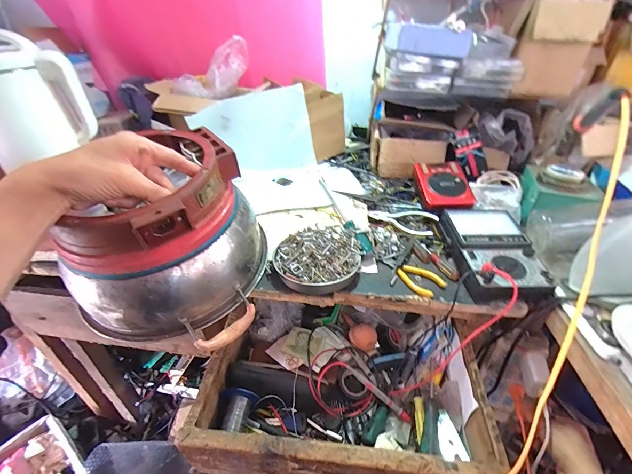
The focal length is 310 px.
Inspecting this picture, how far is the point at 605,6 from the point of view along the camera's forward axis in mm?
526

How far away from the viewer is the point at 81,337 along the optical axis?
611 mm

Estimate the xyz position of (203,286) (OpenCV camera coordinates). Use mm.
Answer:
(-149, 66, 413)

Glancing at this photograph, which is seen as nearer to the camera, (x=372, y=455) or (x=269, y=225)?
(x=372, y=455)

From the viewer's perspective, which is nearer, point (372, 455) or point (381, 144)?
point (372, 455)

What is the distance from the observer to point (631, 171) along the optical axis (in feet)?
1.994

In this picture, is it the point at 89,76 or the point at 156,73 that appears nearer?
the point at 89,76

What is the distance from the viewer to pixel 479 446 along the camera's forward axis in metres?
0.401

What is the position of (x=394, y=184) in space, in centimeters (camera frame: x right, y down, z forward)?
(16.9, -11.2, 66.6)

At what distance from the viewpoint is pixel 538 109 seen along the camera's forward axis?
0.675 meters

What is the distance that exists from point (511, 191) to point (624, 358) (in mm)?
314

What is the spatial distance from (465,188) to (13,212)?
2.054ft

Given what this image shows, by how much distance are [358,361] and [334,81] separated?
0.779 meters

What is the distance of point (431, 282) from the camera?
18.63 inches

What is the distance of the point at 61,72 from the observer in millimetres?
621

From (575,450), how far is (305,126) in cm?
70.0

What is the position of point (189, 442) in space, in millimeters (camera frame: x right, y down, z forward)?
(-155, 251, 380)

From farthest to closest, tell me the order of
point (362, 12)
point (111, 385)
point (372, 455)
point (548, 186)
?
point (111, 385) > point (362, 12) > point (548, 186) > point (372, 455)

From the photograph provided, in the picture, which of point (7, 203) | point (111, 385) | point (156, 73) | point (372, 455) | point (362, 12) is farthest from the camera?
point (156, 73)

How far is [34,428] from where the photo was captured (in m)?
0.845

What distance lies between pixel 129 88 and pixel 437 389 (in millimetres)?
954

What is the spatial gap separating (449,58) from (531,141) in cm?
27.0

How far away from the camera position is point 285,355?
1.686 ft
